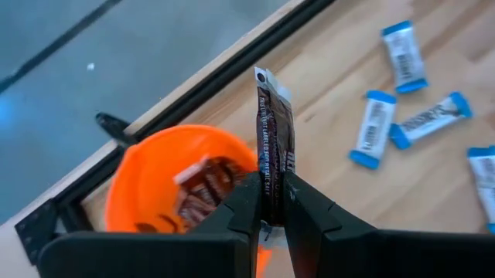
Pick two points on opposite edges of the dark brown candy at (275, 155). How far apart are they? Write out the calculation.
Real size: about 6.8 cm
Edges: (273, 76), (278, 225)
Size in pixels = sqrt((278 - 273)^2 + (225 - 76)^2) = 149 px
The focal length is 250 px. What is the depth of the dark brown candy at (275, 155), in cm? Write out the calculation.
Distance from the camera = focal length * real size / size in pixels = 250 * 6.8 / 149 = 11.4 cm
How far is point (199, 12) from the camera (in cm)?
140.3
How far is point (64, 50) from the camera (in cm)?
148.9
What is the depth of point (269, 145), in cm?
10.7
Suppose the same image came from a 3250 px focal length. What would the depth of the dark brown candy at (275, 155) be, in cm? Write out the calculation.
Distance from the camera = focal length * real size / size in pixels = 3250 * 6.8 / 149 = 148.3 cm
